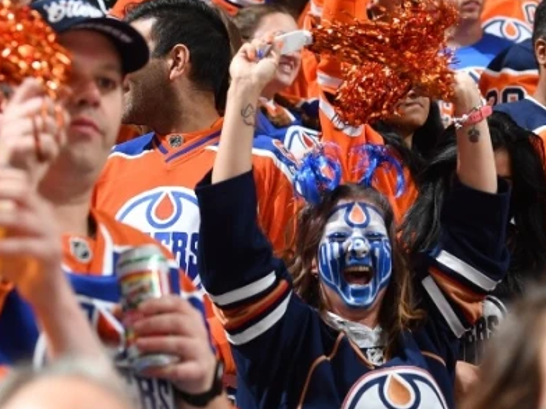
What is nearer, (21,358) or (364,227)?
(21,358)

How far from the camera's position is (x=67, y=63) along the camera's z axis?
304cm

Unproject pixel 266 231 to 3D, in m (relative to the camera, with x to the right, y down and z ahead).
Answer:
(-0.02, 0.08, 5.09)

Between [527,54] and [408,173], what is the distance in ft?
5.36

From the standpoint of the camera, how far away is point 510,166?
5.17m

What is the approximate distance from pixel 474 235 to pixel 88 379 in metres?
2.50

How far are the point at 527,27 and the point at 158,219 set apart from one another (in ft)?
11.9

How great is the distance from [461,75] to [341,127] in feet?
2.79

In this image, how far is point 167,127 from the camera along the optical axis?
5.34 m

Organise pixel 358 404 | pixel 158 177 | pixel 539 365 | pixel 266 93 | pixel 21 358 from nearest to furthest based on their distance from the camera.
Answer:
pixel 539 365 < pixel 21 358 < pixel 358 404 < pixel 158 177 < pixel 266 93

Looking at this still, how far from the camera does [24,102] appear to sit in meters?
2.76

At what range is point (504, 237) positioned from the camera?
15.4 feet

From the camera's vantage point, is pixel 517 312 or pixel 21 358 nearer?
pixel 517 312

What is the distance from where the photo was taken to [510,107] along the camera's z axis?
611 centimetres

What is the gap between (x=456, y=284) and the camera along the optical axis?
4529mm

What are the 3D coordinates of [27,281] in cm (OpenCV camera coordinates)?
(-36, 11, 259)

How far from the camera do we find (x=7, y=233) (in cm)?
254

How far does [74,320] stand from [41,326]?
0.11 m

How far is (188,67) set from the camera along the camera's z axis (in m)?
5.38

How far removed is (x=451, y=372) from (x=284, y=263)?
0.52m

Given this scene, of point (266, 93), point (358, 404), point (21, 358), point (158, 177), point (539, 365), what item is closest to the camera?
point (539, 365)

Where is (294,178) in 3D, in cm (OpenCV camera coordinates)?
(6, -7, 492)

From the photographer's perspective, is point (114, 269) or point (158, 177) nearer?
point (114, 269)
